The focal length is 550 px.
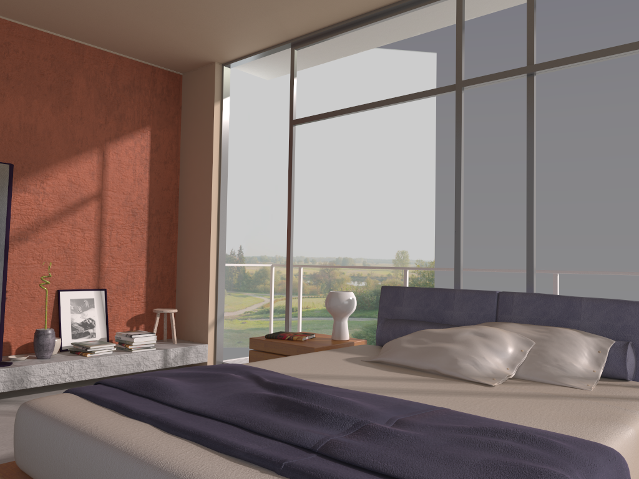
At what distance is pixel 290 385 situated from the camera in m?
2.28

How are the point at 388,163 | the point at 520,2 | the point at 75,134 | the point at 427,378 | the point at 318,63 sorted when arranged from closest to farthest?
the point at 427,378 → the point at 520,2 → the point at 75,134 → the point at 318,63 → the point at 388,163

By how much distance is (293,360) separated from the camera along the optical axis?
3.04 metres

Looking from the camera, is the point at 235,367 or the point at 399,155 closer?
the point at 235,367

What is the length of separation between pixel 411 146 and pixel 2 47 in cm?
2028

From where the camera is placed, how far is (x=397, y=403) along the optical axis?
2038 mm

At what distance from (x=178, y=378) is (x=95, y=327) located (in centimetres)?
320

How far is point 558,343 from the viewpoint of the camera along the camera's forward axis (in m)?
2.71

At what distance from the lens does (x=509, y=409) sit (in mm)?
2068

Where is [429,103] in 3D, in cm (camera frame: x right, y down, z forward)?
(477, -587, 2394)

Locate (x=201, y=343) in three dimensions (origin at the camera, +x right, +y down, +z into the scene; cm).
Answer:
(-119, 105, 558)

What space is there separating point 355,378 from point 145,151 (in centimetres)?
401

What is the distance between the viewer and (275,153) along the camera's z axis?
74.8ft

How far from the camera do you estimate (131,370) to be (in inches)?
194

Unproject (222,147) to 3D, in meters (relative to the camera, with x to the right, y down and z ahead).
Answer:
(-1.00, -0.95, 5.71)

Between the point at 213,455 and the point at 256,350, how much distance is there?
94.6 inches

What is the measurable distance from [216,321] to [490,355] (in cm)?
351

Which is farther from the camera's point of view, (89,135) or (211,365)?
(89,135)

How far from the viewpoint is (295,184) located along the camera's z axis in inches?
901

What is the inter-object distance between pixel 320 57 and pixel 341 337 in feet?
9.85

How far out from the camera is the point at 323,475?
4.36 feet

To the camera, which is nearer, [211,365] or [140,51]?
[211,365]

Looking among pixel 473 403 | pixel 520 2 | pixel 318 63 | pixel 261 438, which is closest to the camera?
pixel 261 438
